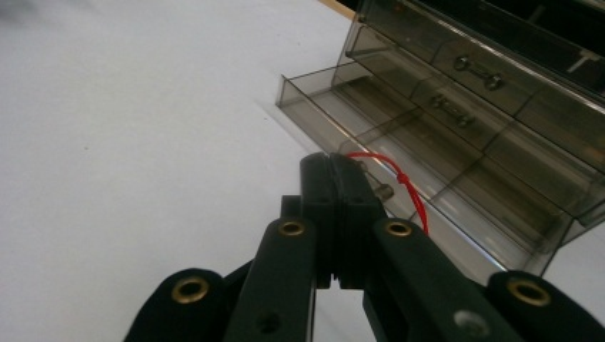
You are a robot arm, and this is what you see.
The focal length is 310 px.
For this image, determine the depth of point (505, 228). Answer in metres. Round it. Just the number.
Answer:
0.24
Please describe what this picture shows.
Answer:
A black robotic gripper is positioned at the front of an open, transparent smoky drawer of a small drawer unit on a white surface, with a red cord loop beside the gripper's fingertips.
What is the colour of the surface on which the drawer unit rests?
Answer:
The surface is white.
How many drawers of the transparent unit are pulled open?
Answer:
One drawer
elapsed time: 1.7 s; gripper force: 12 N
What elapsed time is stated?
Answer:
1.7 s
